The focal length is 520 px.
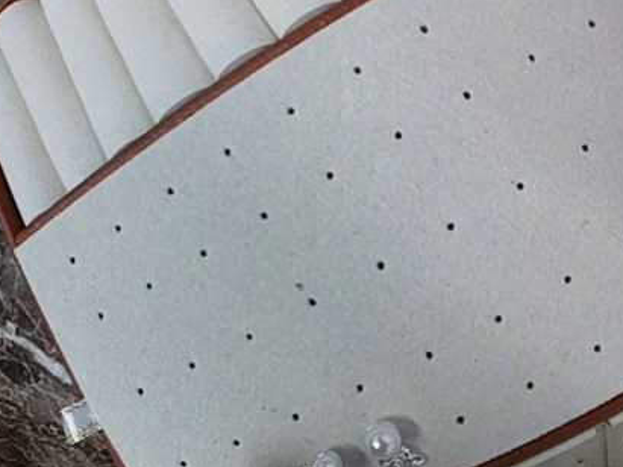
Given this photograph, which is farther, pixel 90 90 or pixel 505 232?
pixel 90 90

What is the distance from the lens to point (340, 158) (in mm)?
93

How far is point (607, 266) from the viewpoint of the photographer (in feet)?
0.273

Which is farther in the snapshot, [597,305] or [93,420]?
[93,420]

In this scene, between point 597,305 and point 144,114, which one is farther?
point 144,114

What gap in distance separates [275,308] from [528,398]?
2.00 inches

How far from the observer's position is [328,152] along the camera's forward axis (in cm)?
9.4

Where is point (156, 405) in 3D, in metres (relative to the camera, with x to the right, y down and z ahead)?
(-0.033, 0.037, 0.103)

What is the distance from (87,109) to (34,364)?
0.274 ft

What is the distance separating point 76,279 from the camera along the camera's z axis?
106mm

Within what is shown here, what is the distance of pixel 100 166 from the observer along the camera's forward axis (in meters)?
0.109

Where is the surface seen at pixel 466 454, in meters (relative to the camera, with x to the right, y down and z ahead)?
(0.030, 0.041, 0.090)

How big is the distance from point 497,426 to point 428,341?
0.85 inches

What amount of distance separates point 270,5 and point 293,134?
2.7 cm

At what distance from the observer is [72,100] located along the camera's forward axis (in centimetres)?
10.9

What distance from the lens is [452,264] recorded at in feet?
0.295

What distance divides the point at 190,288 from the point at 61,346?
0.119 ft

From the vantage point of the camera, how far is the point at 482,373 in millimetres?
89

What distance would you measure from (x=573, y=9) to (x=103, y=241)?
0.105 metres

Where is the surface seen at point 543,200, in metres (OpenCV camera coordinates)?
(0.041, -0.006, 0.086)

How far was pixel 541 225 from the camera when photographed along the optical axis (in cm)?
8.6
